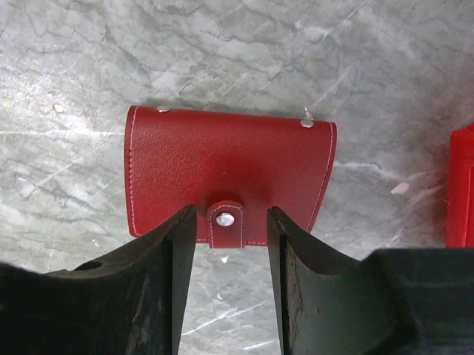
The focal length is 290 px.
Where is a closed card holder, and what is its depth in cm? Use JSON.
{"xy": [230, 166], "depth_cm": 14.7}
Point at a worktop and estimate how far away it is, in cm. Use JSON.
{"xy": [369, 73], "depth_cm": 15.0}
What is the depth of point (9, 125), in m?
0.154
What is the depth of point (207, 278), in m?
0.206
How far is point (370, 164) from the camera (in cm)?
17.3
